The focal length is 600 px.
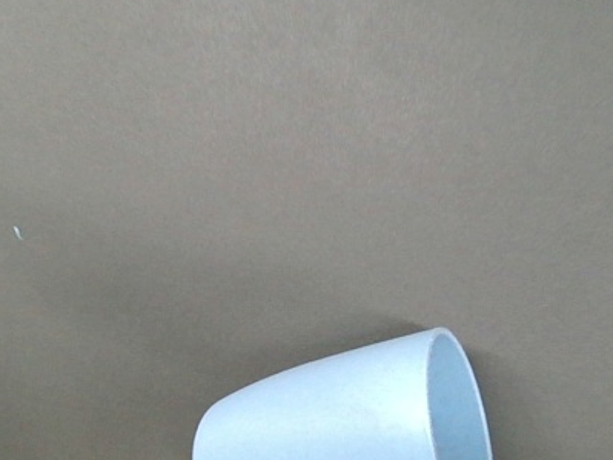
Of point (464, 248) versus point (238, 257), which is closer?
point (464, 248)

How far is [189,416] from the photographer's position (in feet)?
0.973

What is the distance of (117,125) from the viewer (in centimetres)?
31.8

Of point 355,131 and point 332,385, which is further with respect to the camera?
point 355,131

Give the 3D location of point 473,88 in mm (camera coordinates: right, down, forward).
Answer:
(71, -60, 257)

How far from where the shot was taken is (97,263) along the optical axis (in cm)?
31.9

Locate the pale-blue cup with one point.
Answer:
(338,445)

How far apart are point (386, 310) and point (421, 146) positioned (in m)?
0.073

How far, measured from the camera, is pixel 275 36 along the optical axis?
0.947ft

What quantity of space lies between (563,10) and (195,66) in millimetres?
169

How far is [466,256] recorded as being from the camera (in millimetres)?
255

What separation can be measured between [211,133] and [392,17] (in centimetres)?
10.0

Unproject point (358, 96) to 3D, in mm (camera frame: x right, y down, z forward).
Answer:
(24, -60, 274)

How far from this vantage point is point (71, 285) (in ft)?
1.065

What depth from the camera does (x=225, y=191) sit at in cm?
29.5

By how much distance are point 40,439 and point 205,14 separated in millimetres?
246

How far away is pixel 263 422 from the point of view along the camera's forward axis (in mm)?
212

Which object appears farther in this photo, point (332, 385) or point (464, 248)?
point (464, 248)
